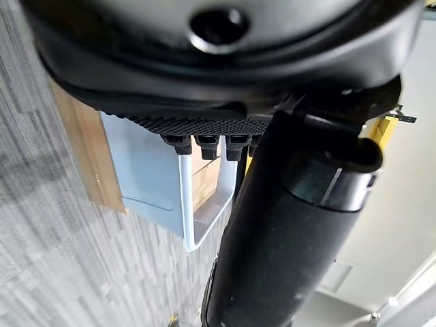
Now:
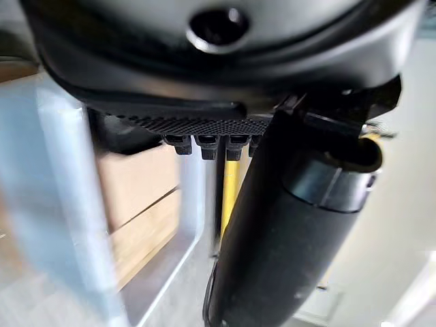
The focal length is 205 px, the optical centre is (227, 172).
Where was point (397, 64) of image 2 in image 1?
on the gripper
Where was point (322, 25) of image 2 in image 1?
on the gripper
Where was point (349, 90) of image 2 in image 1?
on the gripper
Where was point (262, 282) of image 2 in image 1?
on the gripper
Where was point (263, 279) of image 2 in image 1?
on the gripper
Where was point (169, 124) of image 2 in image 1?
on the gripper
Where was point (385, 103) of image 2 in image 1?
on the gripper
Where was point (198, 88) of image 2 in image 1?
on the gripper
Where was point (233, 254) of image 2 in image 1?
on the gripper
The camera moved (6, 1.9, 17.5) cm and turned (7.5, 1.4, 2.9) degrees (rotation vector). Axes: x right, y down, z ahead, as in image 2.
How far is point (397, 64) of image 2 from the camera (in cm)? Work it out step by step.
Match in image 1: it moves with the camera, so can't triangulate
Depth by eye ≈ 4.6 cm
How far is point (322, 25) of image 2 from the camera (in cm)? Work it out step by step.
Match in image 1: it moves with the camera, so can't triangulate
Depth by eye ≈ 4.0 cm
